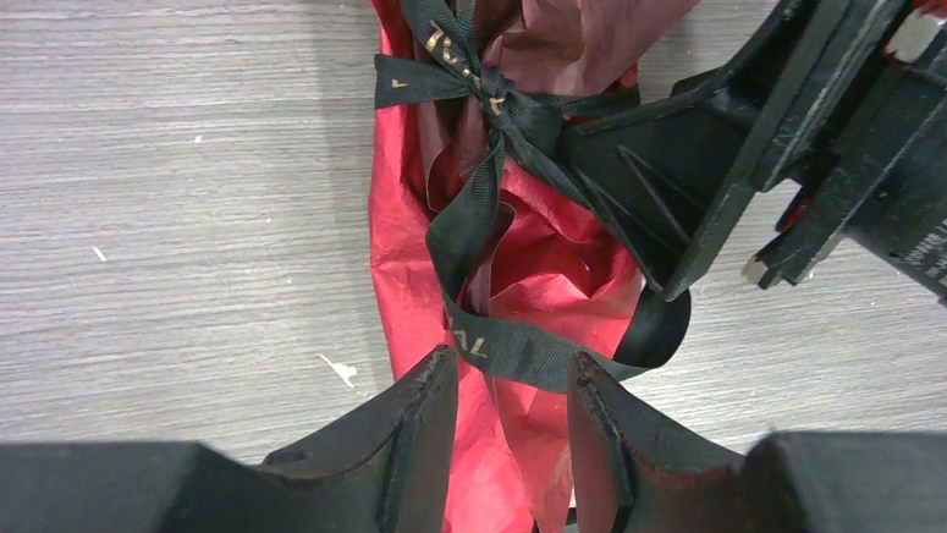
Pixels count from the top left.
How far would my fingertips travel in a straight line to get to the black ribbon? 1.6 in
